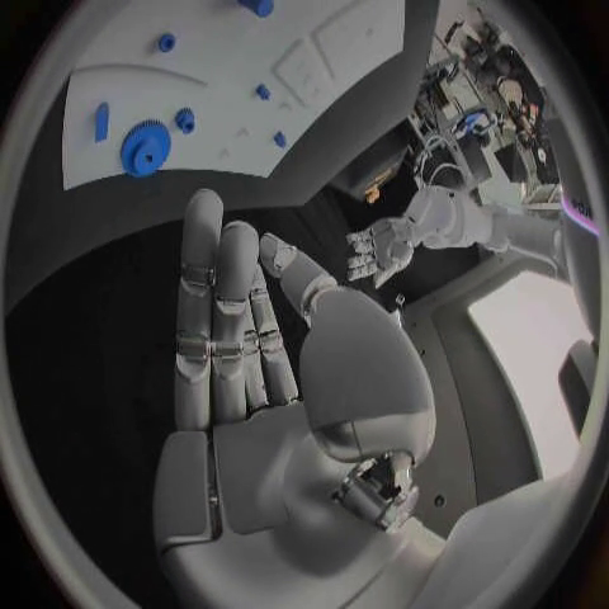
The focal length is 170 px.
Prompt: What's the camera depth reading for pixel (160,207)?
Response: 0.21m.

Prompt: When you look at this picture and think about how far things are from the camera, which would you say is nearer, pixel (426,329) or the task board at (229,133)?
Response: The task board at (229,133).

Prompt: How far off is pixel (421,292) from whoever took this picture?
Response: 2.61m.

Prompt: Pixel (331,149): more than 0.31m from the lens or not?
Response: Yes.

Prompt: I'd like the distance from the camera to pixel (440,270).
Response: 2.30m.

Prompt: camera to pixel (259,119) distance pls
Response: 0.20m.

